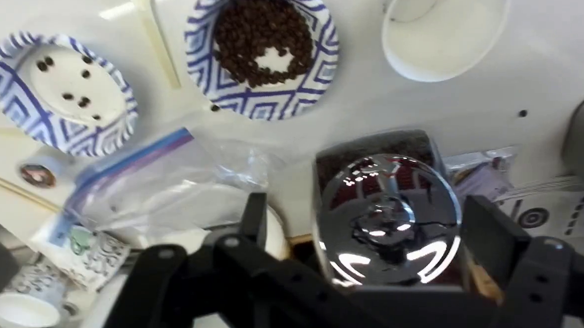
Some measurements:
Which one is closer up, point 260,269 or point 10,101? Tell me briefly.
Answer:
Between point 260,269 and point 10,101, the one closer to the camera is point 260,269.
When you look at this photo, can you tell me which of the two, point 302,288 or point 187,91, is positioned farther away from the camera that took it? Tell me briefly.
Answer:
Measured from the camera, the farther of point 302,288 and point 187,91 is point 187,91.
depth of point 89,19
In inches, please. Tell me briefly.
Answer:
Seen from the camera, point 89,19 lies at a depth of 14.5 in.
